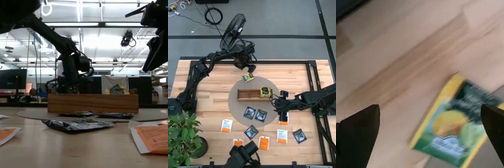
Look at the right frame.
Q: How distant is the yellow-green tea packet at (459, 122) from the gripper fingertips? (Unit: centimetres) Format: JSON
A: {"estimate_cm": 3.3}
